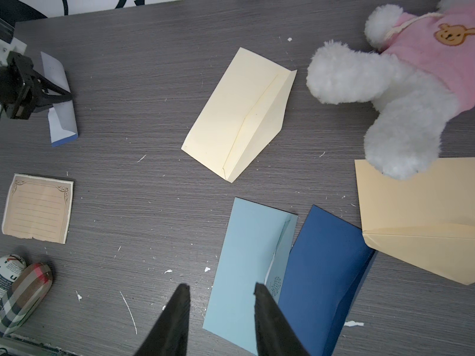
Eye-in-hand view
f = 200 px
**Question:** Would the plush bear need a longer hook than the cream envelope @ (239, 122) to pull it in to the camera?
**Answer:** no

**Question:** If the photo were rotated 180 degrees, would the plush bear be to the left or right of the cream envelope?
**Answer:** left

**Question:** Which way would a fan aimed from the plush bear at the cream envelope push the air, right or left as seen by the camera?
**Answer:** left

